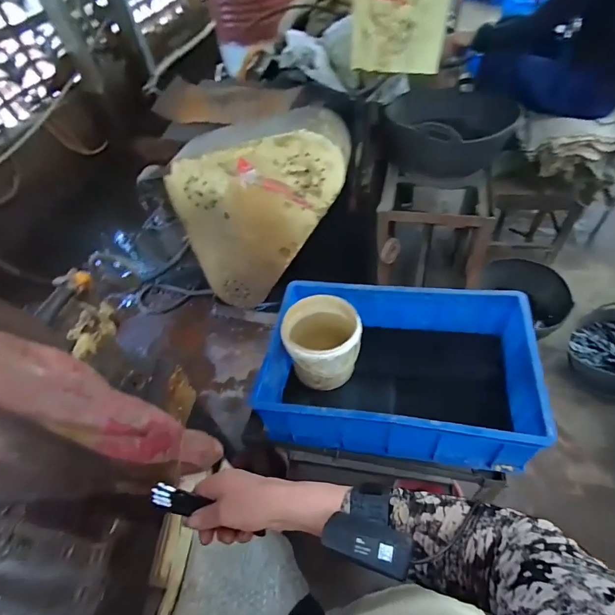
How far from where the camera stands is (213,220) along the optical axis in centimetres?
142.3

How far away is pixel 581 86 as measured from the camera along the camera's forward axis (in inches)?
53.38

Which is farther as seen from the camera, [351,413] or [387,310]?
[387,310]

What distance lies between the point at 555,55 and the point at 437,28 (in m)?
0.73

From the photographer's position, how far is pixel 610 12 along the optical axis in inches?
47.78

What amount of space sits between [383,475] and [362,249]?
0.83 m

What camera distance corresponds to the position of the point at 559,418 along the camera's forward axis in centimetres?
138.6

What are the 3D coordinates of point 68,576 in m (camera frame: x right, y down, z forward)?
(-0.357, 0.405, 0.549)

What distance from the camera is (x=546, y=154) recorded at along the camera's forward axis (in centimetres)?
140.4

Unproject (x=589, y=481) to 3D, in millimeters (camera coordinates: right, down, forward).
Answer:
(919, 569, 1149)

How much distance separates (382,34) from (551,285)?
1.16 meters

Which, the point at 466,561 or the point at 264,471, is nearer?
the point at 466,561

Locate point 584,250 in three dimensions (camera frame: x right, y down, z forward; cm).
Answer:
(144.9, -28.9, 195.5)

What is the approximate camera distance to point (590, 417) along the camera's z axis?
1344mm

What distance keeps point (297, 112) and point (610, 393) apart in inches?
57.00

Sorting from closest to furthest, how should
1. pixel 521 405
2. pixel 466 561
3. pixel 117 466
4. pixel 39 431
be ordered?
pixel 466 561
pixel 39 431
pixel 117 466
pixel 521 405

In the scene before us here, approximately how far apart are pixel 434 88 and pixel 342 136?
25.86 inches

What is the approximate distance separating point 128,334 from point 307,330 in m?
1.48

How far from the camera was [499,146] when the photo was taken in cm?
131.9

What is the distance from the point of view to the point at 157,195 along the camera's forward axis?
2081 mm

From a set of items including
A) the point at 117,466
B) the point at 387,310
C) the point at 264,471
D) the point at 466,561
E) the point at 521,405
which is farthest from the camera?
the point at 264,471

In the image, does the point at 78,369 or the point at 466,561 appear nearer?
the point at 466,561

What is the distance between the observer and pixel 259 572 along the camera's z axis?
22.65 inches
